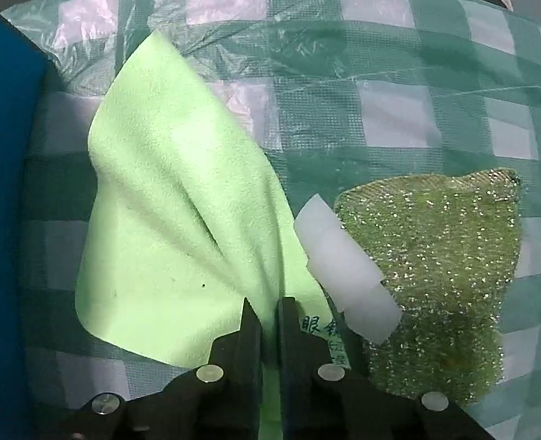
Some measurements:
**Question:** Work out how far the surface at column 419, row 356 is from the camera's viewpoint.
**Answer:** 118 millimetres

**Question:** Work out how far the surface at column 433, row 308 is from the camera's viewpoint.
**Answer:** 118 millimetres

**Question:** Work out how far the surface at column 117, row 172 is from the camera's viewpoint.
**Answer:** 116 millimetres

**Question:** Work out how far the surface at column 243, row 244 is from the camera's viewpoint.
**Answer:** 113 millimetres

